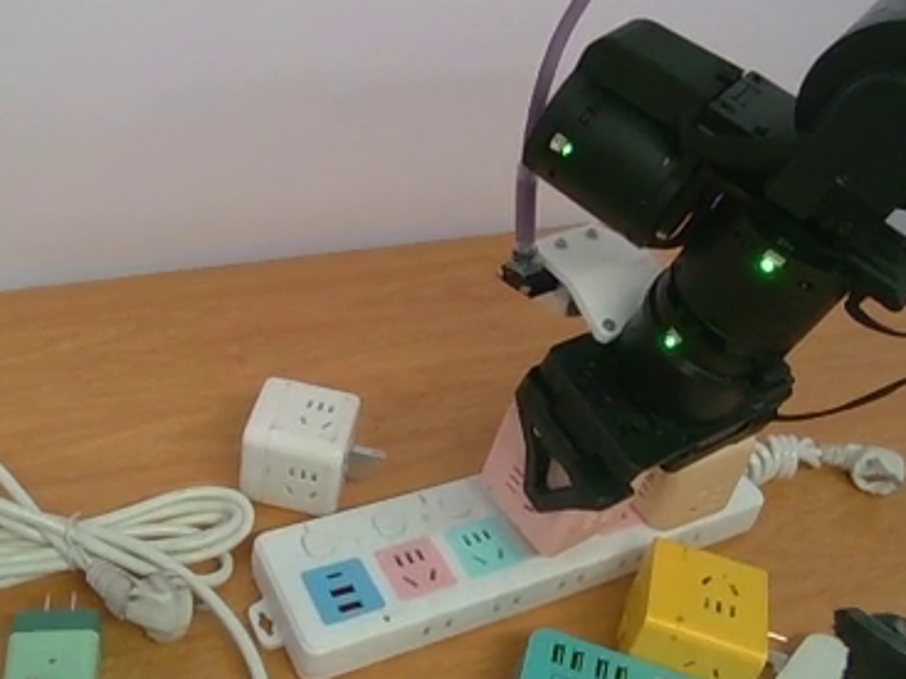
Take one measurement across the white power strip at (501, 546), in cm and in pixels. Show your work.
Actual size: about 7.5 cm
Edges: (480, 482), (522, 609)
Size in pixels = sqrt((522 - 480)^2 + (609 - 482)^2) = 134 px
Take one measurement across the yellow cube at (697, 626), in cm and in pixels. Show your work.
Actual size: about 6.2 cm
Edges: (684, 672), (719, 556)
Size in pixels = sqrt((719 - 684)^2 + (672 - 556)^2) = 121 px
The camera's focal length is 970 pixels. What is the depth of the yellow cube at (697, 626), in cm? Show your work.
Distance = focal length * actual size / size in pixels = 970 * 6.2 / 121 = 49.7 cm
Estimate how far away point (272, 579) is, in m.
0.489
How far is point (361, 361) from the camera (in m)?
0.678
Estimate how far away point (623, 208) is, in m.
0.358
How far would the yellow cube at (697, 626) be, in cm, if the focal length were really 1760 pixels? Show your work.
Distance = focal length * actual size / size in pixels = 1760 * 6.2 / 121 = 90.2 cm
